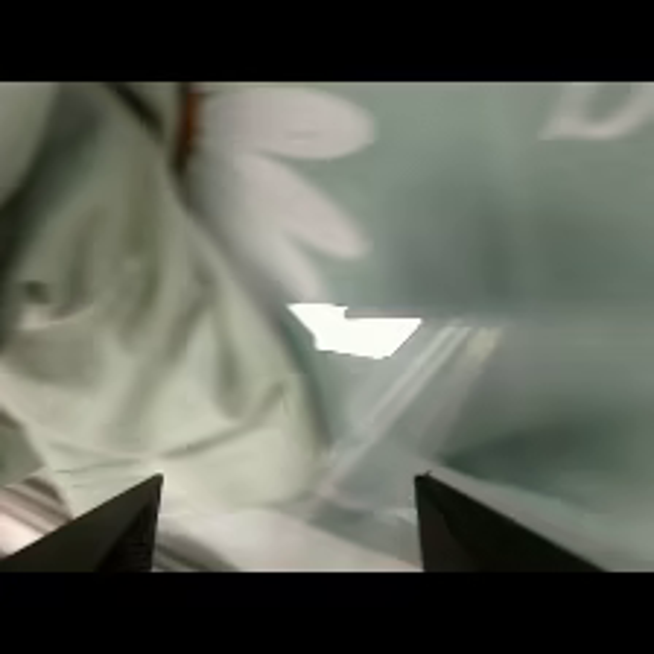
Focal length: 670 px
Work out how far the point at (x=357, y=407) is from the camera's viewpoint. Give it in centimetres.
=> Approximately 17.3 centimetres.
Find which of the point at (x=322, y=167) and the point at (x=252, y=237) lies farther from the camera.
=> The point at (x=252, y=237).
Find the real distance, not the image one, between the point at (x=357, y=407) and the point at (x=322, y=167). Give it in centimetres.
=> Approximately 6.3 centimetres.
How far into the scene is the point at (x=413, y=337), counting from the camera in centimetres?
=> Approximately 14.9 centimetres.
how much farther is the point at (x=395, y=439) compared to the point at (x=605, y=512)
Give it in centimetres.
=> Approximately 2.8 centimetres.
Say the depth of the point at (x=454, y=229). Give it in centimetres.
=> Approximately 12.8 centimetres.
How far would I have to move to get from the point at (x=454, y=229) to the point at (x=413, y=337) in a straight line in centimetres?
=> Approximately 2.9 centimetres.
